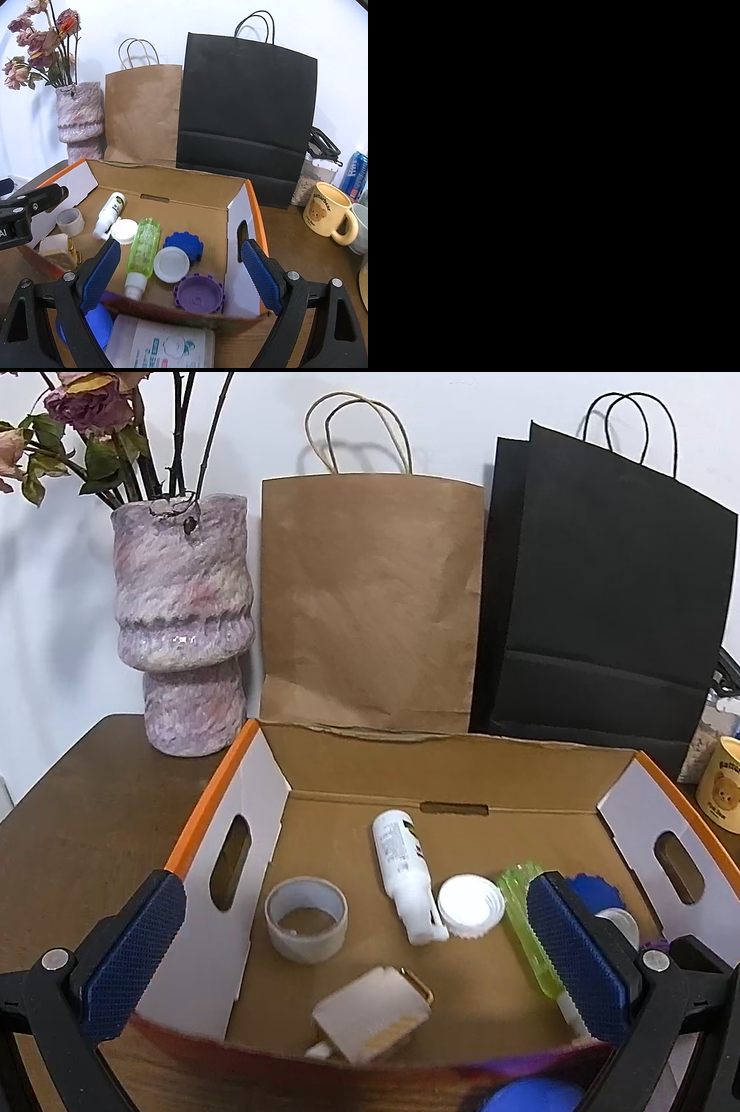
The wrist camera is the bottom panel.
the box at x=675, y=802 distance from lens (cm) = 24.2
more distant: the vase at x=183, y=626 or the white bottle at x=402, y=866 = vase
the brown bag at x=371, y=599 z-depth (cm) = 33.7
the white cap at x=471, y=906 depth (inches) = 8.7
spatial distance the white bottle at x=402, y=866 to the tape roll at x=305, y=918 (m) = 0.065
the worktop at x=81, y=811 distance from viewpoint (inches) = 10.9
